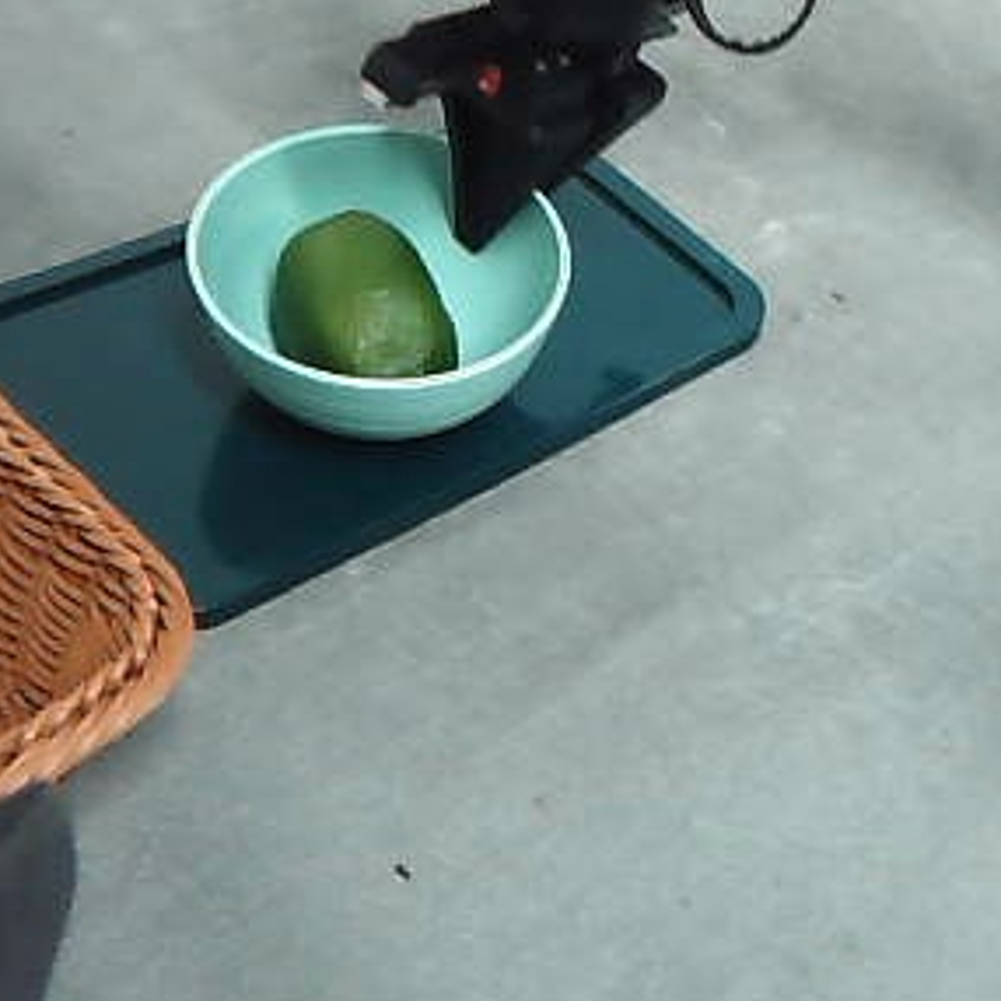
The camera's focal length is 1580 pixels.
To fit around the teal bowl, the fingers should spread 121 mm.
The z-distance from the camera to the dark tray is 507 mm.
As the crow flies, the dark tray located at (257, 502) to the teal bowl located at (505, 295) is 112 mm.
